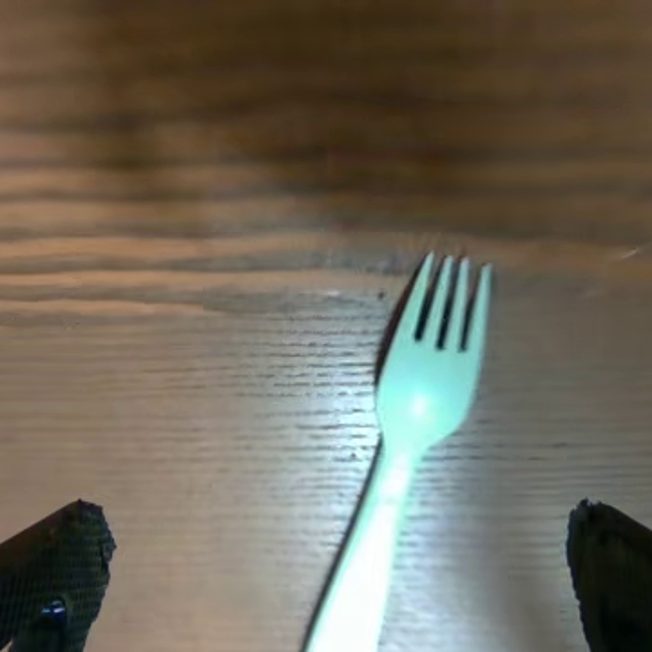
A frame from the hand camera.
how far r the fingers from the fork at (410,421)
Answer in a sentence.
That's about 7.0 centimeters.
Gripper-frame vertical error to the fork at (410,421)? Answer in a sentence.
It's 2.2 centimeters down in the gripper's frame.
